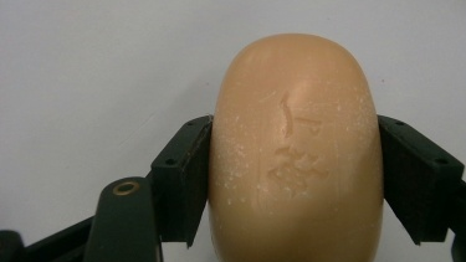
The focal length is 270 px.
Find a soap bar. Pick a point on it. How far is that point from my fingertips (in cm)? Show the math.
Where the fingertips would meet: at (286, 137), depth ≈ 11.4 cm
Soap bar: at (295, 170), depth ≈ 7.2 cm
Ahead = object depth − fingertip depth = 7.2 − 11.4 = -4.2 cm
Right of the fingertips ≈ -0.1 cm
Down from the fingertips ≈ 0.6 cm
Total distance = √(ahead² + right² + down²) = √((-4.2)² + (-0.1)² + 0.6²) = 4.2 cm
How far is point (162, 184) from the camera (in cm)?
6.7
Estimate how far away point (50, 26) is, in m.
0.185
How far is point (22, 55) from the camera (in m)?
0.177
